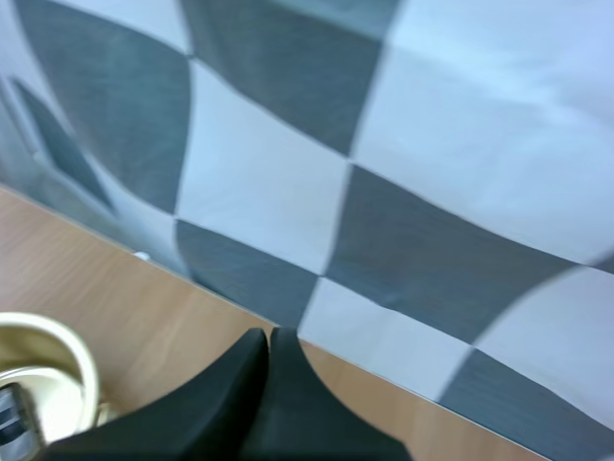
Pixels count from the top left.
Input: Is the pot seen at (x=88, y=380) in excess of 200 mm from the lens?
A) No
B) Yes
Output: B
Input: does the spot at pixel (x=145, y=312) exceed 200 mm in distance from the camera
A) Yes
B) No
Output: A
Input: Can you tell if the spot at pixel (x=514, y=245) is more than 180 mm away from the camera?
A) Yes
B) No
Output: A
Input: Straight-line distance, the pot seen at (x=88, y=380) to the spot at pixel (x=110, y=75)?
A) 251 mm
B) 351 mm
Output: A
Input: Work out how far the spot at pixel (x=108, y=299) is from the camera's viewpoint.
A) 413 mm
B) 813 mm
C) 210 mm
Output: A
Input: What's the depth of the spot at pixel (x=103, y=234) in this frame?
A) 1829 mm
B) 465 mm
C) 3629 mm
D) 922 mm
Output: B
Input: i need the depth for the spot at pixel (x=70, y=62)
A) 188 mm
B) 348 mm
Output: B
